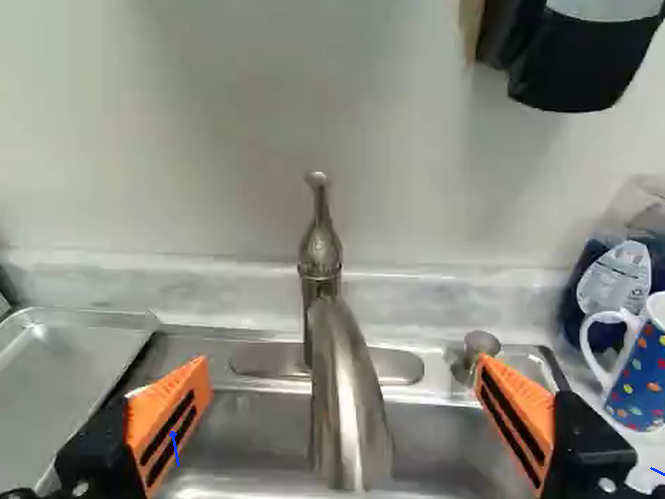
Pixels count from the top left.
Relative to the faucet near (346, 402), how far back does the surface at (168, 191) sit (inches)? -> 10.5 inches
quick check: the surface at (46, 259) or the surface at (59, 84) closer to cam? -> the surface at (59, 84)
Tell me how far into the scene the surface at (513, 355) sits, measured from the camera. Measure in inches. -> 17.7 inches
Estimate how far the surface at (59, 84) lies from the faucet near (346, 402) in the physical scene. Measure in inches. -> 18.2 inches
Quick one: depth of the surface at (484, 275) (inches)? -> 18.0 inches
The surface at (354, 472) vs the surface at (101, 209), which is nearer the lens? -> the surface at (354, 472)
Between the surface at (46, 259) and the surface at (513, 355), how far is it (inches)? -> 27.2 inches
